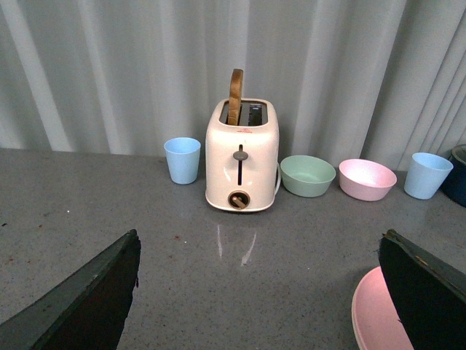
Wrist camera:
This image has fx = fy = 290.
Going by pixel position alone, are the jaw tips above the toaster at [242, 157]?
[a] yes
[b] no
b
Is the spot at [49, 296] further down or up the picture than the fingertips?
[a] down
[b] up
a
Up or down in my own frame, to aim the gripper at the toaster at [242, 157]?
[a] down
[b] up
a
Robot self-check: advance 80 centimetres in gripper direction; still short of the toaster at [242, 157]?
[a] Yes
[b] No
b
